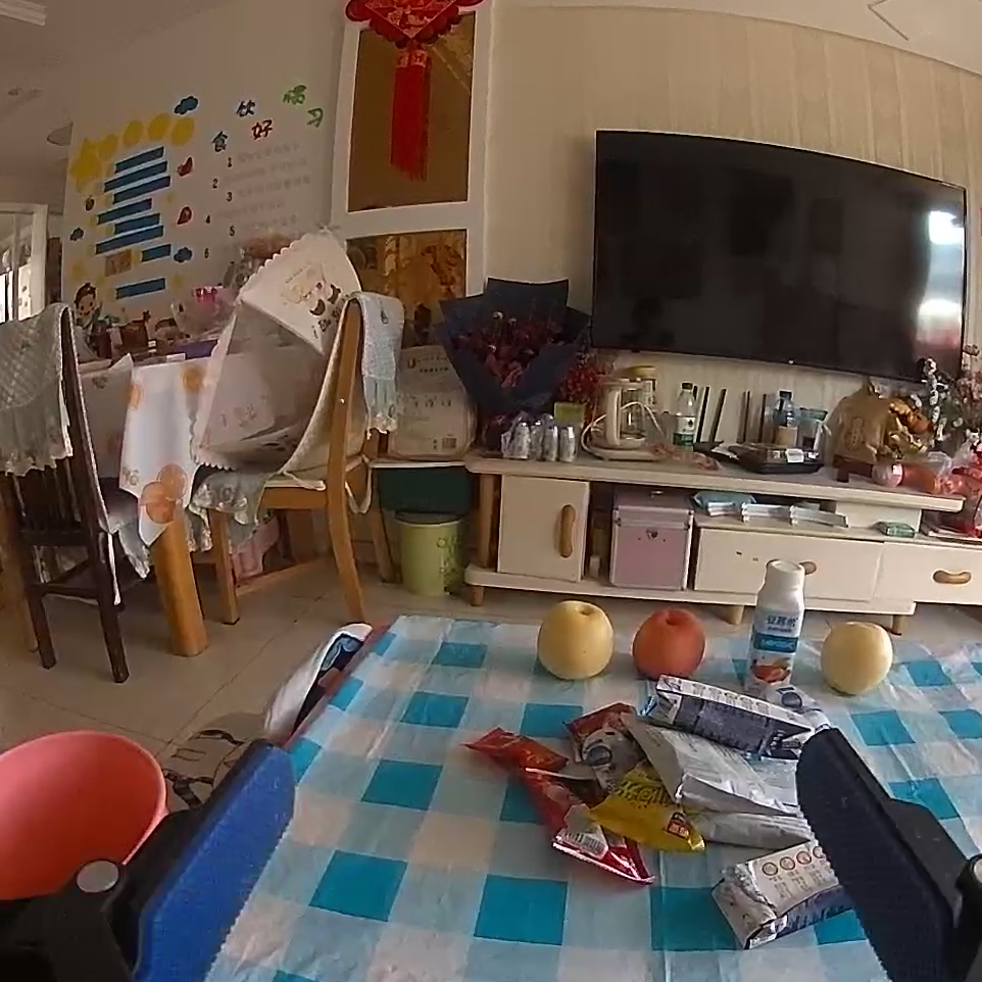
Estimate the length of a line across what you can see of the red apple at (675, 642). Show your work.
True span ≈ 7.5 cm
Edge pixels: (633, 644), (704, 641)
Apparent span = √((704 − 633)² + (644 − 641)²) = 71 px
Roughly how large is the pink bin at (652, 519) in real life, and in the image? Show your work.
True span ≈ 26.9 cm
Edge pixels: (648, 588), (654, 490)
Apparent span = √((654 − 648)² + (588 − 490)²) = 98 px
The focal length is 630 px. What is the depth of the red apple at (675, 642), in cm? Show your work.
Depth = focal length × true span / apparent span = 630 × 7.5 / 71 = 66.5 cm
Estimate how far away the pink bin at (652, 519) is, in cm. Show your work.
Depth = focal length × true span / apparent span = 630 × 26.9 / 98 = 172.9 cm
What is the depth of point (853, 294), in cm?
162.6
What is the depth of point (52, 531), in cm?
120.8
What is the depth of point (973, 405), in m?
1.630
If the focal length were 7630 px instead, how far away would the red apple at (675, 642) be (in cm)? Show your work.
Depth = focal length × true span / apparent span = 7630 × 7.5 / 71 = 806.0 cm
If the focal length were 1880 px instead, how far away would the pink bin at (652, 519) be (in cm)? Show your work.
Depth = focal length × true span / apparent span = 1880 × 26.9 / 98 = 516.0 cm
